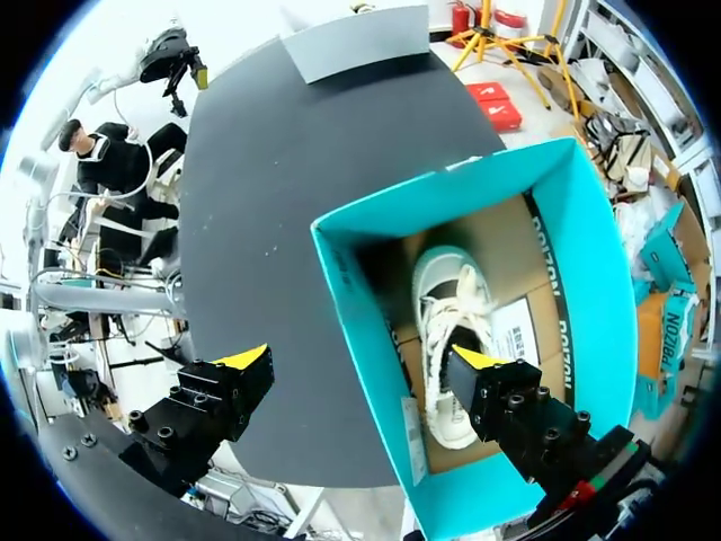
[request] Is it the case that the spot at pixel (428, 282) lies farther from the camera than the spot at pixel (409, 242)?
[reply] No.
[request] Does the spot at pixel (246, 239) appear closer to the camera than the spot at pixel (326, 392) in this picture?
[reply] No.
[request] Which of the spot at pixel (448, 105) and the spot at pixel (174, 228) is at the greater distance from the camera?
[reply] The spot at pixel (174, 228).
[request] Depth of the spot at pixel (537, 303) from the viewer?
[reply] Approximately 0.272 metres.
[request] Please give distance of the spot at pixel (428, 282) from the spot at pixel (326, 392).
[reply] Approximately 0.227 metres.
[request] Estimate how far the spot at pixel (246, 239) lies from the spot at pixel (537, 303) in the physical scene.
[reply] Approximately 0.479 metres.
